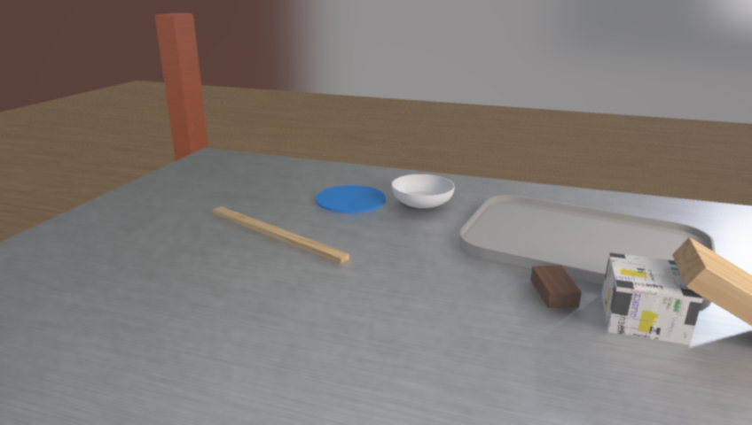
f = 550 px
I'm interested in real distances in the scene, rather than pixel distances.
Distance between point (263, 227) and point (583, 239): 384 millimetres
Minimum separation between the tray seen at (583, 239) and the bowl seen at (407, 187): 42 millimetres
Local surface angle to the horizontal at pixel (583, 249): 0°
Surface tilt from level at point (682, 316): 90°
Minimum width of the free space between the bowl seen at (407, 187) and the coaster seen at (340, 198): 15 millimetres
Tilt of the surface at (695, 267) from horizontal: 63°
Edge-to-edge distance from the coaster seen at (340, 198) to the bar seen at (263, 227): 90 millimetres
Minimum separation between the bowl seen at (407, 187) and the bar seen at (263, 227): 149 millimetres
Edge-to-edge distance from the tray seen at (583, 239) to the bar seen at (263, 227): 133 millimetres
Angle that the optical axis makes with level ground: 23°
